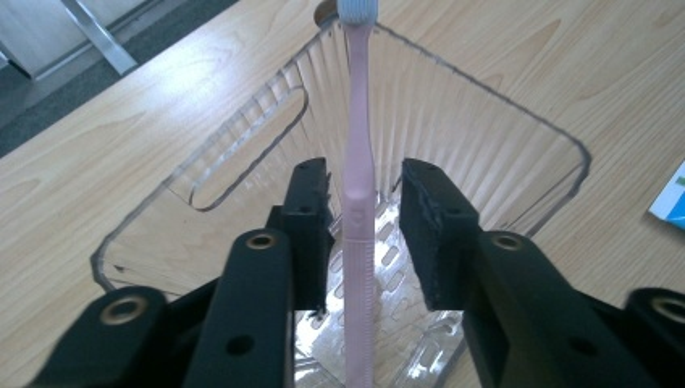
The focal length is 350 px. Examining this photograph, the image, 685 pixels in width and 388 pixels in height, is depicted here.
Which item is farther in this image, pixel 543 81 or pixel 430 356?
pixel 543 81

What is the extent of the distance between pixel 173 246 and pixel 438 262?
0.255 feet

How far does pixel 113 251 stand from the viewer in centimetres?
9.0

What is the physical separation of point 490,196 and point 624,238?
10.7cm

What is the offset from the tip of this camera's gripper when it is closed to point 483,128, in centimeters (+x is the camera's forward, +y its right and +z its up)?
(0.5, 3.7, 2.4)

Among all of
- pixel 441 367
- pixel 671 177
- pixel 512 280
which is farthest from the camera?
pixel 671 177

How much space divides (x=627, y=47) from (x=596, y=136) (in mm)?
83

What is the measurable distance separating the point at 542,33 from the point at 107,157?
32.8cm

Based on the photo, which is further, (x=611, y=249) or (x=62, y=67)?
(x=62, y=67)

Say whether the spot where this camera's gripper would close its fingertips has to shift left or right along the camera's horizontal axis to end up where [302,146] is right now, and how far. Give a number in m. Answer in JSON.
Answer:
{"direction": "left", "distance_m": 0.025}

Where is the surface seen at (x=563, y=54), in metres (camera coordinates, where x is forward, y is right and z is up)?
(0.246, 0.156, 0.099)

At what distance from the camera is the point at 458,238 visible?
3.14 inches

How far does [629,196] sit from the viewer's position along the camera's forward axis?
198 millimetres

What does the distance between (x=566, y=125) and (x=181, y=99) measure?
0.269 m

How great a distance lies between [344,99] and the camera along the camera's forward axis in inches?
5.34

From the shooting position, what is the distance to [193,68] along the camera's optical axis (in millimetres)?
277

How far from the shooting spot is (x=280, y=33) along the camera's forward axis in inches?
11.21

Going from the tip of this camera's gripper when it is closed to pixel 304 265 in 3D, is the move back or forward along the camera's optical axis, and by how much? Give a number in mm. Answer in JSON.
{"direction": "back", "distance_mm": 28}

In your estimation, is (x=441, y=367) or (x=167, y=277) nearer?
(x=167, y=277)

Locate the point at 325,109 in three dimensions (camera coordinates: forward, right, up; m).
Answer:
(0.132, -0.006, 0.032)

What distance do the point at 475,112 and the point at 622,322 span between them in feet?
0.236

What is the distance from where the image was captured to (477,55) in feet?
0.832

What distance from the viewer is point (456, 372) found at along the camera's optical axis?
0.558 feet

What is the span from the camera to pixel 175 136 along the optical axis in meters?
0.250

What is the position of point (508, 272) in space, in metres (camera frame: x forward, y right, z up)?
(0.066, 0.031, -0.015)

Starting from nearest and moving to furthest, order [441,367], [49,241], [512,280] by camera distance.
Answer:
[512,280], [441,367], [49,241]

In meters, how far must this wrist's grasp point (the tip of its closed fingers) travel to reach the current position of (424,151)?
0.048
